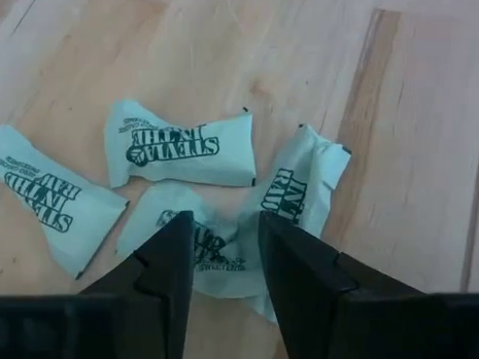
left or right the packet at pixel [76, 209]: Left.
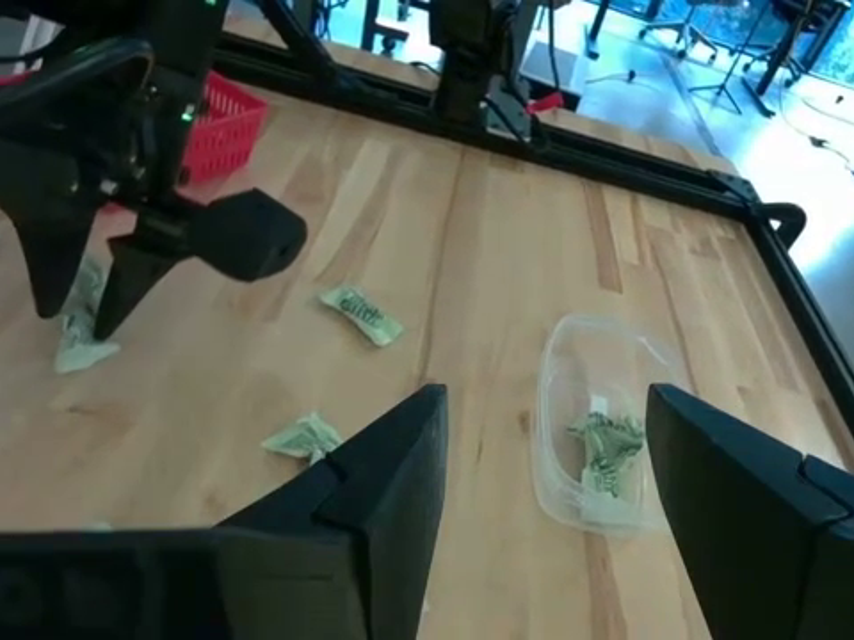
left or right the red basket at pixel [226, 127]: Left.
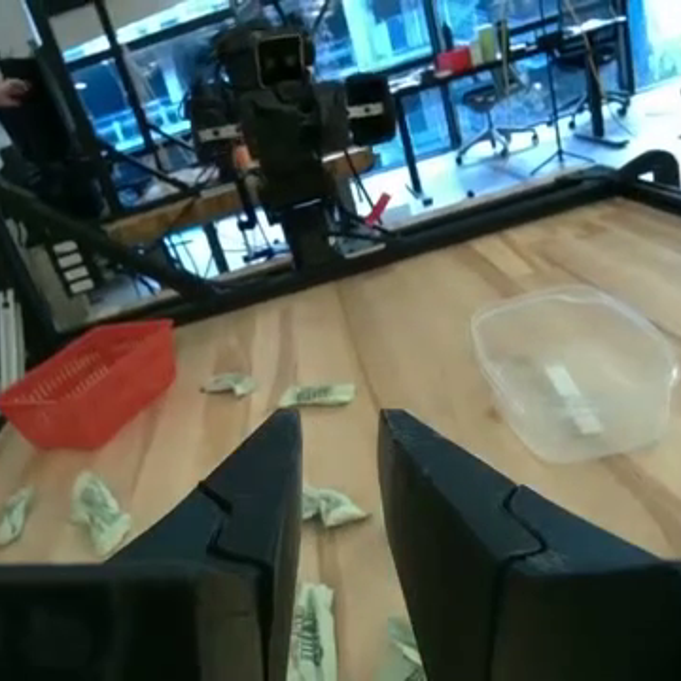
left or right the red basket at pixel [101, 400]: Left.
